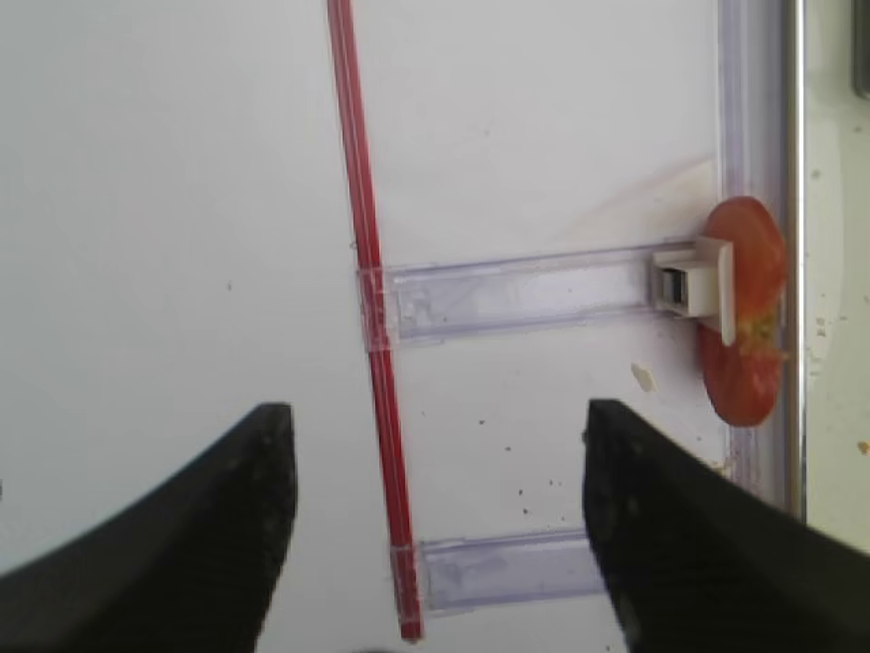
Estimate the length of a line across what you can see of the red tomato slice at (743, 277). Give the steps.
Actual size: about 9.1 cm
Edge pixels: (738, 425), (746, 198)
Size in pixels = sqrt((746 - 738)^2 + (425 - 198)^2) = 227 px
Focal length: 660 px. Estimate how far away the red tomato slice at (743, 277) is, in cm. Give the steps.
Depth = focal length * actual size / size in pixels = 660 * 9.1 / 227 = 26.5 cm
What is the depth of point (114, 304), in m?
0.314
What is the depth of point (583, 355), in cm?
31.5
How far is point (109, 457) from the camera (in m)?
0.328
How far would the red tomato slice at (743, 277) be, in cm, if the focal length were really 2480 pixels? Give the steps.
Depth = focal length * actual size / size in pixels = 2480 * 9.1 / 227 = 99.4 cm
